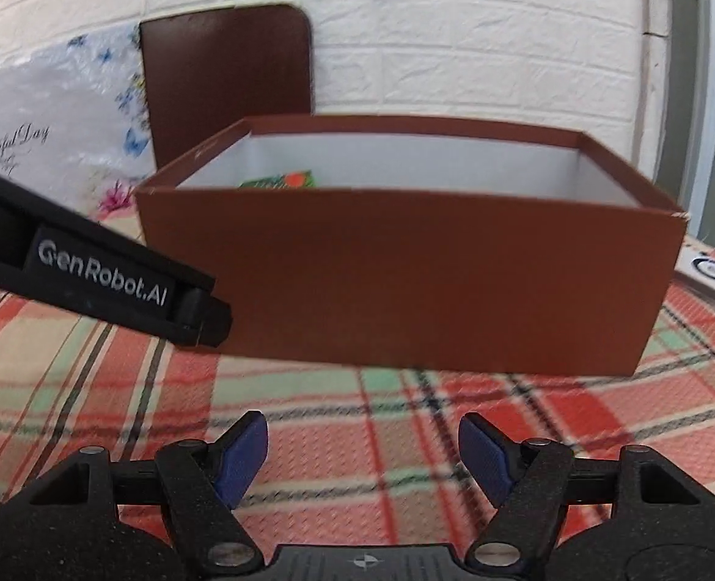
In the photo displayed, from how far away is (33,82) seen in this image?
0.454m

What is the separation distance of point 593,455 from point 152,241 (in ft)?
0.832

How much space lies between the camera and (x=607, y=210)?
0.184 metres

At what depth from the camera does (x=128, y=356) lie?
276 mm

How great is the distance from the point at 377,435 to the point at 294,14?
488 mm

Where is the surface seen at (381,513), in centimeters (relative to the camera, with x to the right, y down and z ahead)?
(1.0, 9.2, 17.1)

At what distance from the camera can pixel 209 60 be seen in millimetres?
485

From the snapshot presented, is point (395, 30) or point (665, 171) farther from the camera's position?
point (665, 171)

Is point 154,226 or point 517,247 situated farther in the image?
point 154,226

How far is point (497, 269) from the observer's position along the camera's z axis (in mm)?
209

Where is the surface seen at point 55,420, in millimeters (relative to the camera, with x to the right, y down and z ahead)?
(-182, 75, 220)

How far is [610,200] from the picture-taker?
273mm

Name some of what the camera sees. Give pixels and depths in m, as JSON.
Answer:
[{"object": "box", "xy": [422, 274], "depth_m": 0.217}]

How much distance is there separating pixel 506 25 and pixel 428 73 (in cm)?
13.2

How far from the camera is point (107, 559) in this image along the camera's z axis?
0.048 meters

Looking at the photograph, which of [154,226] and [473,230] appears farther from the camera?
[154,226]

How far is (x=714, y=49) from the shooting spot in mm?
474

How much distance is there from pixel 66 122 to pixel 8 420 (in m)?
0.447
